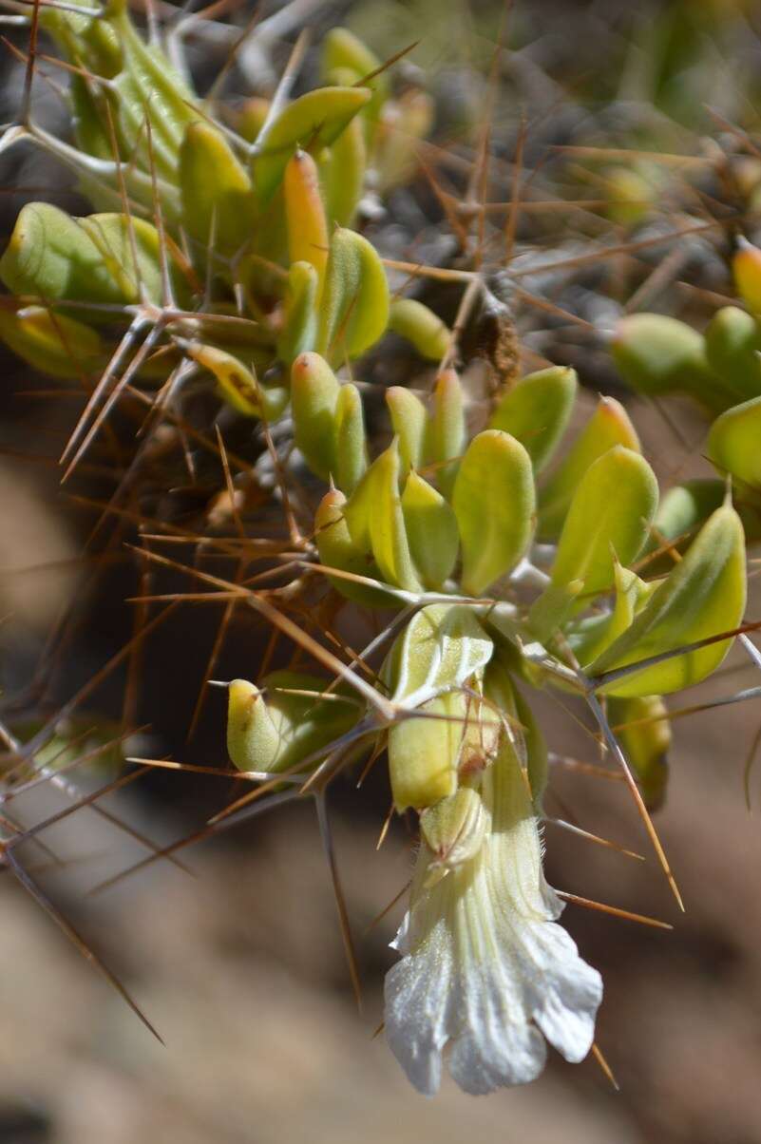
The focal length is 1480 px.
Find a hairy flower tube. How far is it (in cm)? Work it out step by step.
Pixel: (488, 959)
Opposite edges: (475, 1093), (509, 746)
Apparent size = √((509 - 475)² + (1093 - 746)²) = 349 px
Real size ≈ 2.4 cm
Depth = focal length × real size / apparent size = 1480 × 2.4 / 349 = 10.2 cm
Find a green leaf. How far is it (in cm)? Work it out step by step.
Pixel: (684, 615)
Opposite edges: (625, 696), (742, 525)
Apparent size = √((742 - 625)² + (696 - 525)²) = 207 px
Real size ≈ 1.5 cm
Depth = focal length × real size / apparent size = 1480 × 1.5 / 207 = 10.7 cm
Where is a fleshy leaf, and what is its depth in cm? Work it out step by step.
Pixel: (493, 508)
Opposite edges: (480, 594), (499, 430)
Apparent size = √((499 - 480)² + (594 - 430)²) = 165 px
Real size ≈ 1.3 cm
Depth = focal length × real size / apparent size = 1480 × 1.3 / 165 = 11.7 cm
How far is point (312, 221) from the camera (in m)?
0.121
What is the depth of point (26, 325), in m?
0.125
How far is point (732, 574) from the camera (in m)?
0.105
